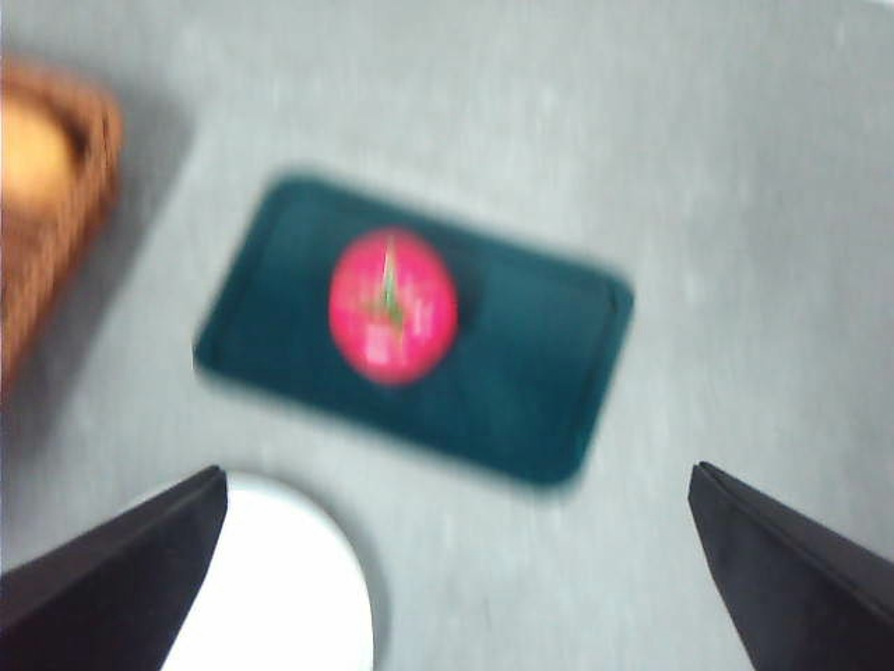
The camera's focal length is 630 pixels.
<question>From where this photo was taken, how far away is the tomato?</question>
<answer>about 35.3 cm</answer>
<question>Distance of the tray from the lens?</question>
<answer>about 41.2 cm</answer>
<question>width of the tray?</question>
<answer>about 15.0 cm</answer>
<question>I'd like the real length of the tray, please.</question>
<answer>about 26.3 cm</answer>
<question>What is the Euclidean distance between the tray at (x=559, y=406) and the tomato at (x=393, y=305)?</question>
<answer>about 13.4 cm</answer>
